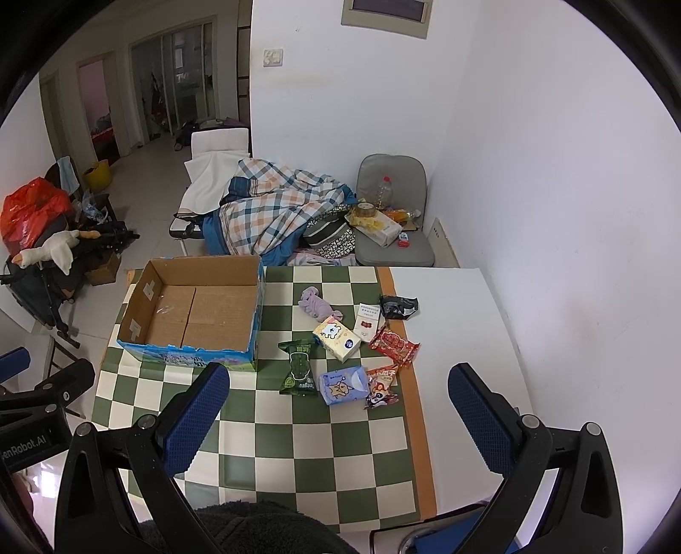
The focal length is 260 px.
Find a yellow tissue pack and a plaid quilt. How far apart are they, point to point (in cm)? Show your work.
Yellow tissue pack: at (337, 339), depth ≈ 57.2 cm
Plaid quilt: at (277, 204), depth ≈ 116.9 cm
Offset in the image plane ≈ 58.1 cm
Depth offset = 116.9 - 57.2 = 59.7 cm
Distance = √(offset in the image plane² + depth offset²) = √(58.1² + 59.7²) = 83.3 cm
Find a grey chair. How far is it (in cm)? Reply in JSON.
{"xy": [394, 255], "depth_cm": 123.6}
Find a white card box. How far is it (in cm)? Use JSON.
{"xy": [367, 327], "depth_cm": 63.8}
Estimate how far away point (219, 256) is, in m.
0.598
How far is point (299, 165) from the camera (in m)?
1.278
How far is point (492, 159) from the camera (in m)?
0.766
